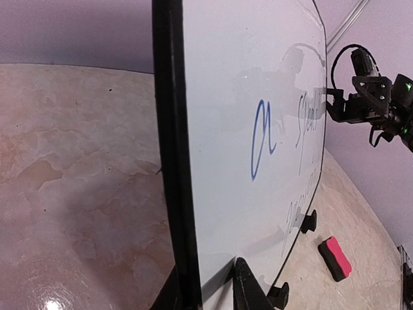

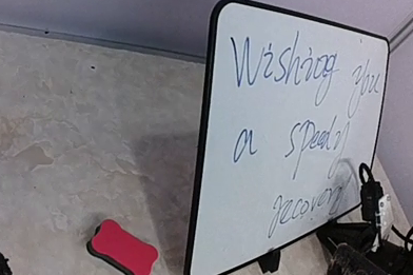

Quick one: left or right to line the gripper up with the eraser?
left
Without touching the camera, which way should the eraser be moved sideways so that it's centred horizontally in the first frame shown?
left
